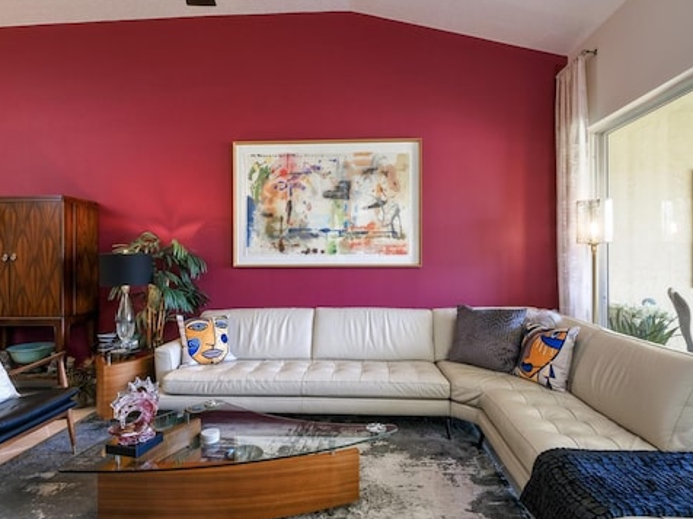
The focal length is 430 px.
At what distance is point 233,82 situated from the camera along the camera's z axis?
394 cm

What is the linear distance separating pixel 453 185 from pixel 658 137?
150 centimetres

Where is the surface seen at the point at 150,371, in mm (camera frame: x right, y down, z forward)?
(-1571, 898, 3484)

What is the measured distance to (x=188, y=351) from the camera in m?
3.27

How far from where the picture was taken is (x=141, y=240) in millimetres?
3688

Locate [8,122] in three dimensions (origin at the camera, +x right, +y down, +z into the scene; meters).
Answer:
(-3.18, -1.28, 4.04)

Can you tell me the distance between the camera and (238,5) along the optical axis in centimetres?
376

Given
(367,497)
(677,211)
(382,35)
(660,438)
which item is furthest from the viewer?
(382,35)

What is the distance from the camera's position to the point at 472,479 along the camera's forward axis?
2.40 meters

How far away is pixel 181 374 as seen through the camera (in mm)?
3035

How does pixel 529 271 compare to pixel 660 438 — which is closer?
pixel 660 438

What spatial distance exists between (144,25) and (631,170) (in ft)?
14.1

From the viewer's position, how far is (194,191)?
3.98 metres

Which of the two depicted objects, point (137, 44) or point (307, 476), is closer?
point (307, 476)

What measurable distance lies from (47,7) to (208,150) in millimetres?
1789

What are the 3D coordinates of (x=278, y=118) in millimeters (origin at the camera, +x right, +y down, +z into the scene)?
(-617, -1287, 3934)

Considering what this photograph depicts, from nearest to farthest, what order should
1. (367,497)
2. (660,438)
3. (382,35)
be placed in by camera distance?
1. (660,438)
2. (367,497)
3. (382,35)

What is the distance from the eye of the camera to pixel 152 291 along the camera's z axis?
11.7 ft

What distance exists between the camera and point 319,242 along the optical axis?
3.91m

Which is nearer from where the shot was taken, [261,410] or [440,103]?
[261,410]

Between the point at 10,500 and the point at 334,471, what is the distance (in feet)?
5.46

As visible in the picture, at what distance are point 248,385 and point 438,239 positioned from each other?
205 cm

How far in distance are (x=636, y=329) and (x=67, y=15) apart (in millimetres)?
5372
